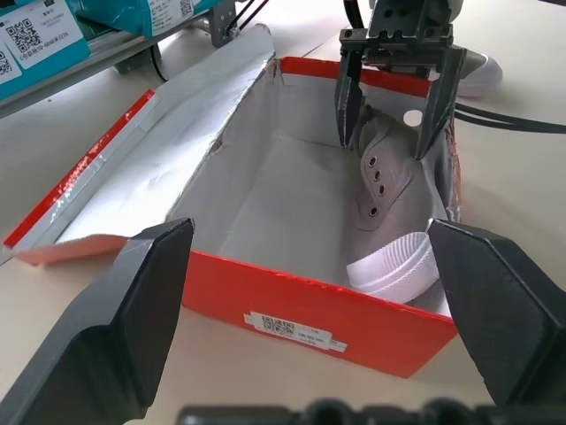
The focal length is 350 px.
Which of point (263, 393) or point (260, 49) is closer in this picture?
point (263, 393)

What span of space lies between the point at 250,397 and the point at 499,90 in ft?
1.38

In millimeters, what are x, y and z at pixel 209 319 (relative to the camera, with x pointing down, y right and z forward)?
(71, -49, 231)

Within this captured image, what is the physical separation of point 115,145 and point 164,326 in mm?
252

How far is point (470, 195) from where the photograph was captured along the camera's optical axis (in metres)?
0.30

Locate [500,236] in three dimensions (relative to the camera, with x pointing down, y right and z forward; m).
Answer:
(0.005, 0.049, 0.077)

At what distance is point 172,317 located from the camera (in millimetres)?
82

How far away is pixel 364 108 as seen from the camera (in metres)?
0.29

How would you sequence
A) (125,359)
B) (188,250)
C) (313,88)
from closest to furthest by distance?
(125,359) < (188,250) < (313,88)

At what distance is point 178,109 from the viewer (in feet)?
1.03

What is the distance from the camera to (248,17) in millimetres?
479

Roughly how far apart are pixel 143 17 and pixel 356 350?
0.34 m

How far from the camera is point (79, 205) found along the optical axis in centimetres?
25.8

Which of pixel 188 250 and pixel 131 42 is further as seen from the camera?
pixel 131 42

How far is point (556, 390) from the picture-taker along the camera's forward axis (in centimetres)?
6.2

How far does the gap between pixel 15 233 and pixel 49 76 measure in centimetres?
15.3

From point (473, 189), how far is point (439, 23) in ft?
0.48

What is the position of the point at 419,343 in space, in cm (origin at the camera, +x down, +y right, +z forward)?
(6.4, 6.6, 16.7)

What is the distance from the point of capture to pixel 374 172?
23.7 centimetres

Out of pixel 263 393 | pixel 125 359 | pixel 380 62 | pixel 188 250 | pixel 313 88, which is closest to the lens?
pixel 125 359

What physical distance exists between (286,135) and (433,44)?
6.28 inches

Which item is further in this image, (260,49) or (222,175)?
(260,49)

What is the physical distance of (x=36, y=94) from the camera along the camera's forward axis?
31.5 cm
